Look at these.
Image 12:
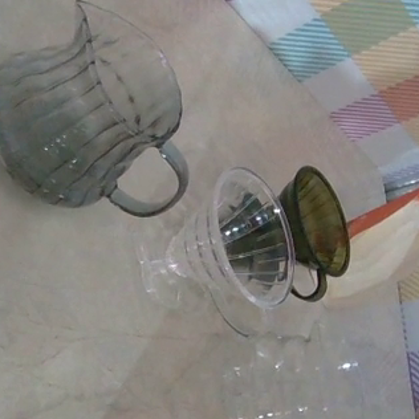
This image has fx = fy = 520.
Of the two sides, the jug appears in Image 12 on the left.
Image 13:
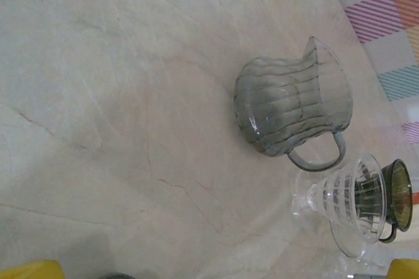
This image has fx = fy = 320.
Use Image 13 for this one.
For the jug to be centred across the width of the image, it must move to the left.
